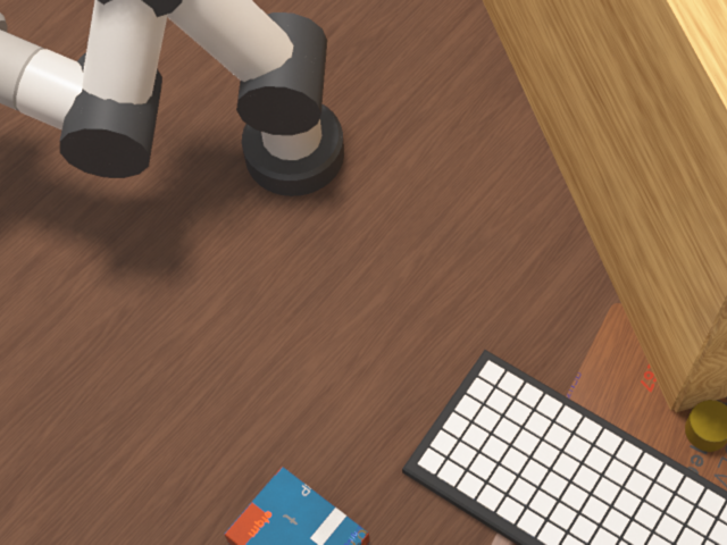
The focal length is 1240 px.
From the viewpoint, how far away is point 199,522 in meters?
1.018

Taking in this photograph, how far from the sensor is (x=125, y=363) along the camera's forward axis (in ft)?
3.572

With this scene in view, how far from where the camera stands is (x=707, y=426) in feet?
3.329

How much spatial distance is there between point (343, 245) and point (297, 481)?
0.782ft

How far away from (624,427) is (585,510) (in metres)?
0.089

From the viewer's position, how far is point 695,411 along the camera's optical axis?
102.1 centimetres

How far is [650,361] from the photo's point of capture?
3.492 ft

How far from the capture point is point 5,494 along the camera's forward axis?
1036 mm

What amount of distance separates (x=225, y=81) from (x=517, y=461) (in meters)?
0.485

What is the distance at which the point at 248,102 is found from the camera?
1046mm

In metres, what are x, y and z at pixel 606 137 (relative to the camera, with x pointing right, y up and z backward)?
(0.200, 0.111, -1.014)

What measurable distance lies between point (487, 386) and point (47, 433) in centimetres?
37.7

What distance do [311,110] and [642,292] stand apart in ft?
1.046

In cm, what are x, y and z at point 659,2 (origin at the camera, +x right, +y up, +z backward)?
(20.0, 18.3, -83.1)

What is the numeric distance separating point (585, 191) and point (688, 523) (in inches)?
12.12

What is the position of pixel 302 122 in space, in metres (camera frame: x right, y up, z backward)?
(-0.052, 0.130, -1.067)

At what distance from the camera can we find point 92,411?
42.07 inches

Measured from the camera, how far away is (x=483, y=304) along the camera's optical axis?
1.103 m
